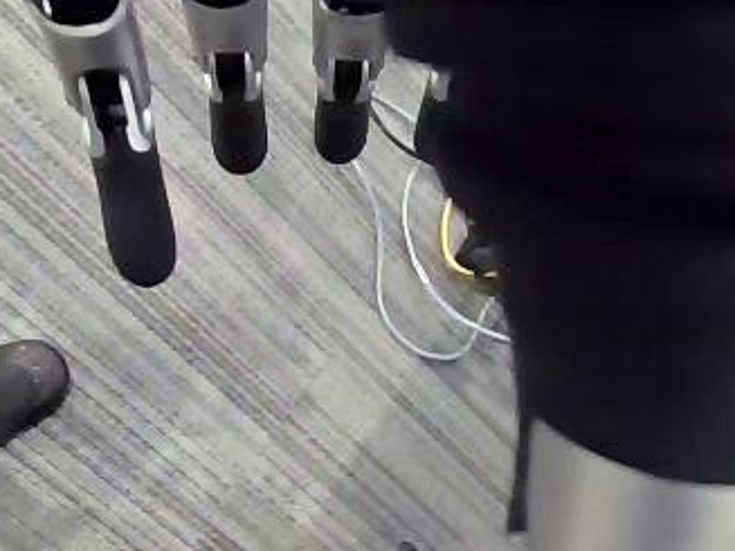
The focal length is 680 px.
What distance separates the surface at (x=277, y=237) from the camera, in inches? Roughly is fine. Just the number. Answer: 27
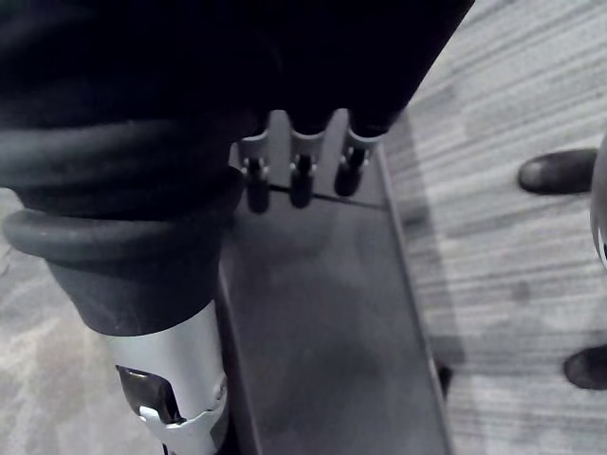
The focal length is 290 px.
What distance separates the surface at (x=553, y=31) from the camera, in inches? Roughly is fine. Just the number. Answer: 18
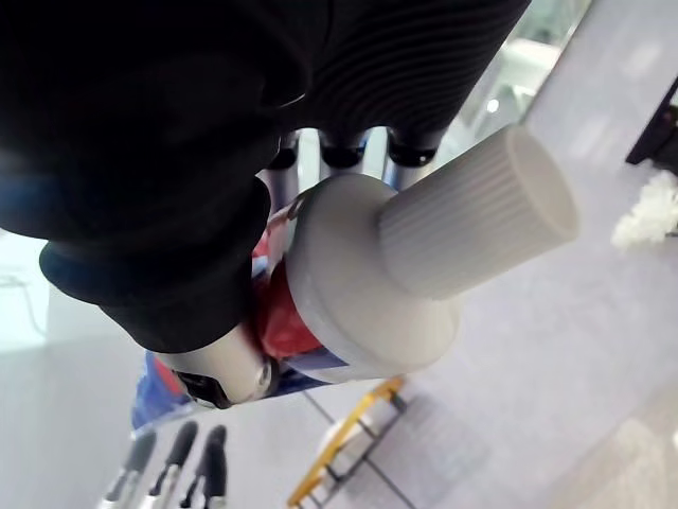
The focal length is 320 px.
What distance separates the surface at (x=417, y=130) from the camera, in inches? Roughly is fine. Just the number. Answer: 4
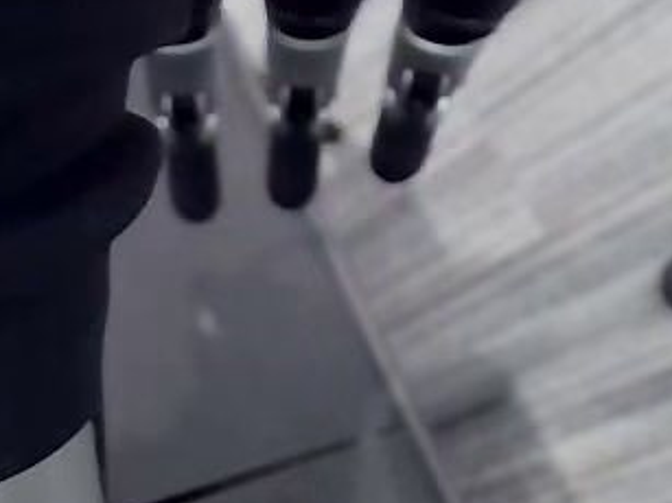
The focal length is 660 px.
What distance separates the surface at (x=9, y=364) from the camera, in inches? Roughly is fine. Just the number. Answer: 2
